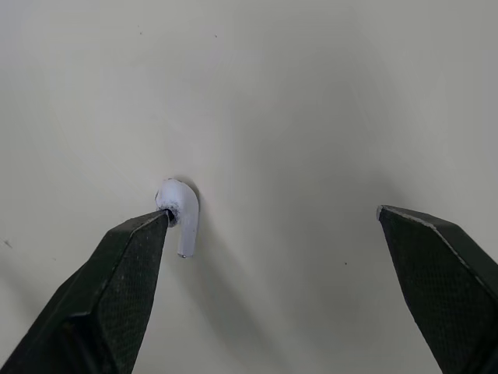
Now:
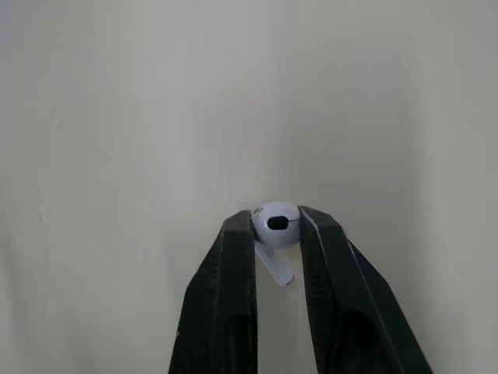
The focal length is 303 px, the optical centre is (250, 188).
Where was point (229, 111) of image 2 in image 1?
[114, 39]
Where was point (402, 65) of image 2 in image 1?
out of view
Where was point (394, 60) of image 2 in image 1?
out of view
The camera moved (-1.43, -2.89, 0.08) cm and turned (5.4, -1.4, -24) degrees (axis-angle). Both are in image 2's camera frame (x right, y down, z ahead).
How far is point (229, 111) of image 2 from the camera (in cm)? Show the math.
Match in image 1: (114, 39)
Lens distortion: small
With the camera's turn undone = (114, 39) rotated by (-5.4, 1.4, 24) degrees = (191, 35)
Shift in y = 35 - 111 = -76 px
Pixels from centre = 35 - 188 = -153 px
Depth = (focal length * move down - pixels from centre * move ahead) / shift = (303 * (-2.89) - (-153) * 0.08) / (-76) = (-875.67 - (-12.24)) / (-76) = -863.43 / (-76) = 11.4 cm
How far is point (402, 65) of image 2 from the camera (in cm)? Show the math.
Match in image 1: out of view, so can't triangulate
Depth by eye: about 10.7 cm
